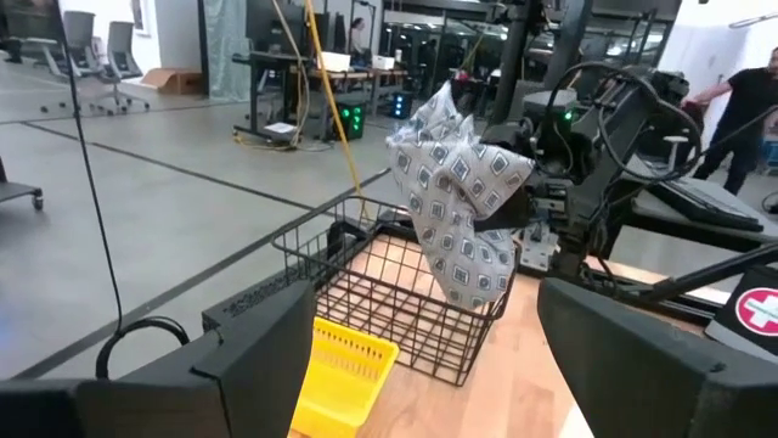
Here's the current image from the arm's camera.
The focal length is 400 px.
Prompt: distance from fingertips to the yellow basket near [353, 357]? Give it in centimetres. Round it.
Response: 36 cm from the fingertips.

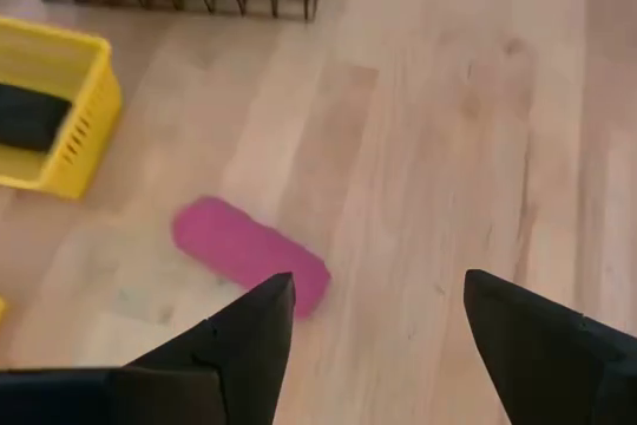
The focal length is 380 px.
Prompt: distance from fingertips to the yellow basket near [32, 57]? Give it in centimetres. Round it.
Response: 31 cm from the fingertips.

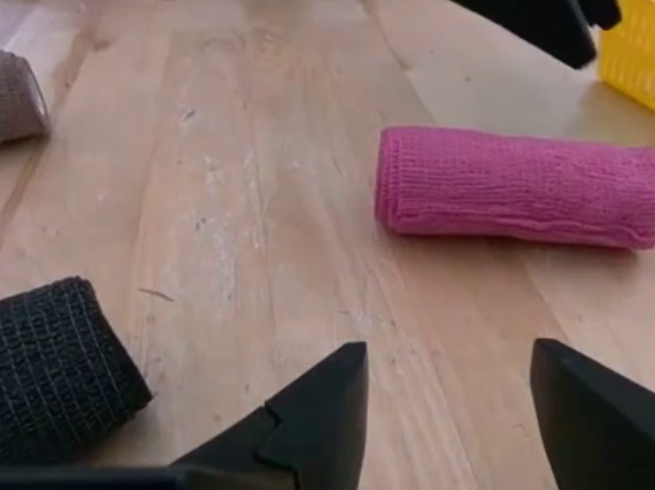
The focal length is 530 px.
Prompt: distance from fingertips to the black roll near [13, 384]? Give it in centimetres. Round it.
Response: 10 cm from the fingertips.

